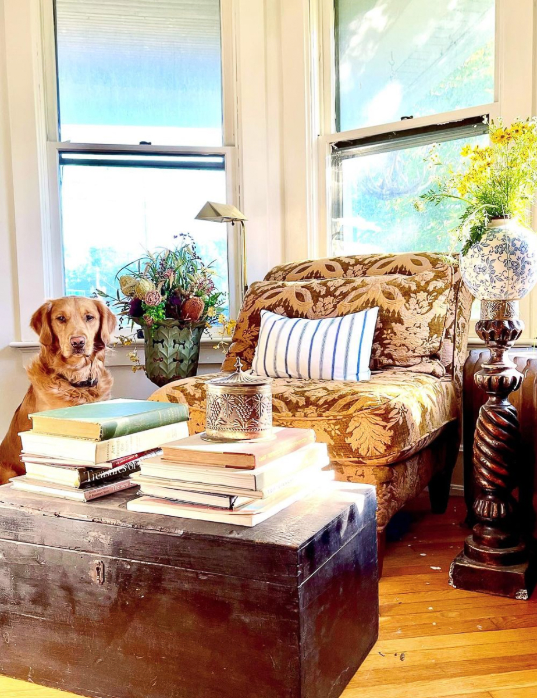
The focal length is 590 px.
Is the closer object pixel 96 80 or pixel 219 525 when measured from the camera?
pixel 219 525

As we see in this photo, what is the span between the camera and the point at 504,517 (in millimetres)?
1680

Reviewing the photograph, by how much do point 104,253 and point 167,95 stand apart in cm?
95

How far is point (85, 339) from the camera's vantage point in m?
2.36

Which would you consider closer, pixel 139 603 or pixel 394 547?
pixel 139 603

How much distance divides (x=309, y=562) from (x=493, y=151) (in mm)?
1266

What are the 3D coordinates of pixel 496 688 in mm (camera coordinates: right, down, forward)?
(472, 702, 1225)

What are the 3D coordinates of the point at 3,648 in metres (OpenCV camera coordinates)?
(-0.55, 0.62, 1.22)

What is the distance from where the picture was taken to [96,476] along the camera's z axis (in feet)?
3.77

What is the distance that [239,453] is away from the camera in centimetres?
98

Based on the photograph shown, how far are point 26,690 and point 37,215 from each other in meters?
2.51

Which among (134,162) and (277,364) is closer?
(277,364)

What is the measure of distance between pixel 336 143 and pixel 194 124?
2.68ft

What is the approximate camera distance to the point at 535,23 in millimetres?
2516

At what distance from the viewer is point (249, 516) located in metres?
0.99

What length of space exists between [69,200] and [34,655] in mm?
2627

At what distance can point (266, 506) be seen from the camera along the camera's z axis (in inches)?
40.1

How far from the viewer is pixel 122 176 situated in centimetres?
332

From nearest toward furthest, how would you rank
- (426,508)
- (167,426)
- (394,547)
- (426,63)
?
(167,426)
(394,547)
(426,508)
(426,63)

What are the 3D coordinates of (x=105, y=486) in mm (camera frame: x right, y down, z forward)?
(-318, 269, 1156)

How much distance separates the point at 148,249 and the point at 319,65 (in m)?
1.36

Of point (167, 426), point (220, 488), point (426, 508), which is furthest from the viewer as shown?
point (426, 508)

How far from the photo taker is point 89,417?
114cm
